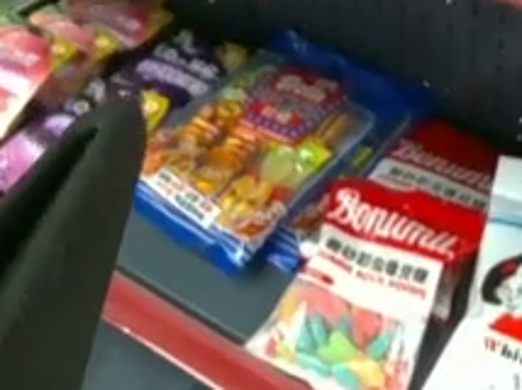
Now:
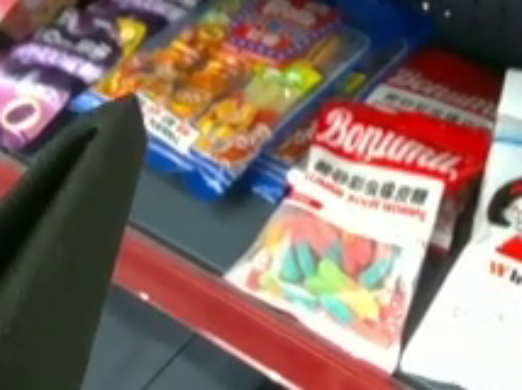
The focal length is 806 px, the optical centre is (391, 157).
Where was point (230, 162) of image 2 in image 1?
[249, 236]
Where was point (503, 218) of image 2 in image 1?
[495, 296]
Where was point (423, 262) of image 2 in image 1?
[423, 335]
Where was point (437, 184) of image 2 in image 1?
[436, 264]
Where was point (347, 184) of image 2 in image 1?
[355, 260]
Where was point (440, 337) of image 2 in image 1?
out of view
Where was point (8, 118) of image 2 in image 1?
hidden
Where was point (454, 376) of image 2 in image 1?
out of view
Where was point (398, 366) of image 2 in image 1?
out of view
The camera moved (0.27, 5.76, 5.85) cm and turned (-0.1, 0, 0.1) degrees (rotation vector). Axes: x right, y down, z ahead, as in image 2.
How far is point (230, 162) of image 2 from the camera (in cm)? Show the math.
Match in image 1: (249, 236)
Lens distortion: small
Without the rotation = (249, 236) rotated by (0.1, 0, -0.1) degrees = (249, 235)
Disparity in y = 235 − 162 = 73 px
Pixels from centre = 235 − 157 = 78 px
Depth = (focal length × move down − pixels from centre × move ahead) ÷ disparity = (806 × 5.76 − 78 × 5.85) ÷ 73 = (4642.56 − 456.3) ÷ 73 = 4186.26 ÷ 73 = 57.3 cm
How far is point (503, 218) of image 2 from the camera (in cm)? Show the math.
Match in image 1: (495, 296)
Lens distortion: small
Without the rotation = (495, 296) rotated by (0.1, 0, -0.1) degrees = (495, 294)
Disparity in y = 294 − 218 = 76 px
Pixels from centre = 294 − 157 = 137 px
Depth = (focal length × move down − pixels from centre × move ahead) ÷ disparity = (806 × 5.76 − 137 × 5.85) ÷ 76 = (4642.56 − 801.45) ÷ 76 = 3841.11 ÷ 76 = 50.5 cm
